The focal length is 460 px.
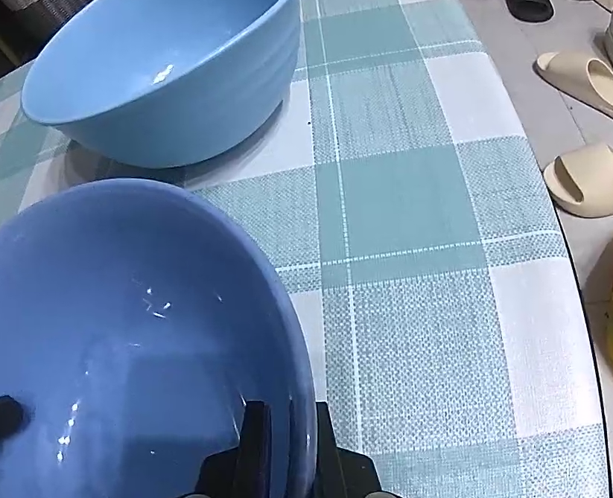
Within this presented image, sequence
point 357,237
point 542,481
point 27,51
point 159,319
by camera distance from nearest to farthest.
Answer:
point 542,481 < point 159,319 < point 357,237 < point 27,51

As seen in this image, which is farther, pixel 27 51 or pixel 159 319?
pixel 27 51

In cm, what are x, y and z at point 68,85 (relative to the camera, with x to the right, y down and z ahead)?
(-14.6, -10.7, 24.5)

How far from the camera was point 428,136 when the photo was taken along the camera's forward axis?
0.235 meters

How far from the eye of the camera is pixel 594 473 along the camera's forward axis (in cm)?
13.5

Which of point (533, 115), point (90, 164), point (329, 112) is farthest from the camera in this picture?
point (533, 115)

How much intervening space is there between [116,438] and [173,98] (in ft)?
0.486

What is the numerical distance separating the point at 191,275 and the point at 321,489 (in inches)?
4.13

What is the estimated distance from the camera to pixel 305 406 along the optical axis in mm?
101

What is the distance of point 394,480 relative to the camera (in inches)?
6.10

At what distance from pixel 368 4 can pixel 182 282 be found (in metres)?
0.268

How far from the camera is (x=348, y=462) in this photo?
92 mm

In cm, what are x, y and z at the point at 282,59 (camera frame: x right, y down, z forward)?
(-1.1, -9.3, 21.0)

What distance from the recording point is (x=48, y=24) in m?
1.268

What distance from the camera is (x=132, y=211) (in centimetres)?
16.3

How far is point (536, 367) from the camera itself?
6.40 inches

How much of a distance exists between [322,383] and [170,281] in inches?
2.94

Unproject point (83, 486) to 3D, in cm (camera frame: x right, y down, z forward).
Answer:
(-9.8, 10.3, 16.4)

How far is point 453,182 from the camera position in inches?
8.53

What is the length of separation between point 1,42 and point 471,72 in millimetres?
1826

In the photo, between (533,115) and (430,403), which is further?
(533,115)

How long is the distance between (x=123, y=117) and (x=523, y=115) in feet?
2.730

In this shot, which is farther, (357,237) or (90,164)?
(90,164)
